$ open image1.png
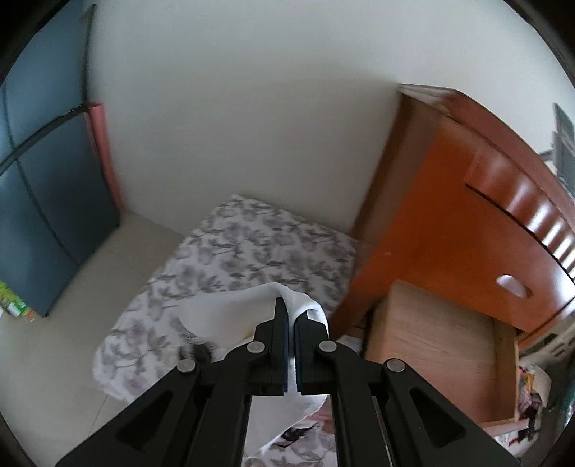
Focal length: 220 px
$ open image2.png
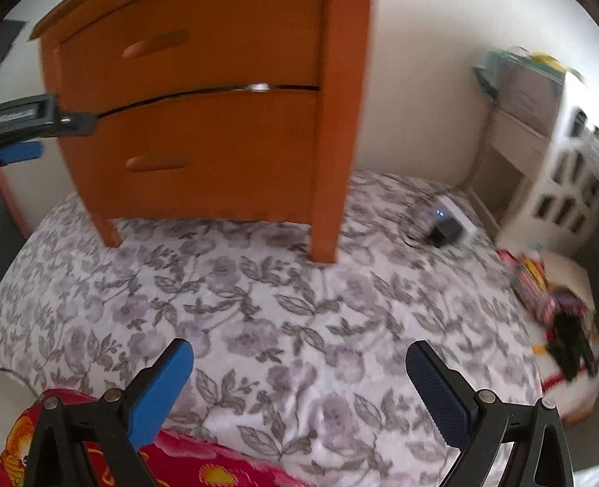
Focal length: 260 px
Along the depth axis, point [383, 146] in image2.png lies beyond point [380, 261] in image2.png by nineteen centimetres.
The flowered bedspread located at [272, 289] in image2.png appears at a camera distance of thirty-seven centimetres.
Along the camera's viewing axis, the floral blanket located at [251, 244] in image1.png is sixty-one centimetres out.
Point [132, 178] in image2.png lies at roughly thirty centimetres from the camera.
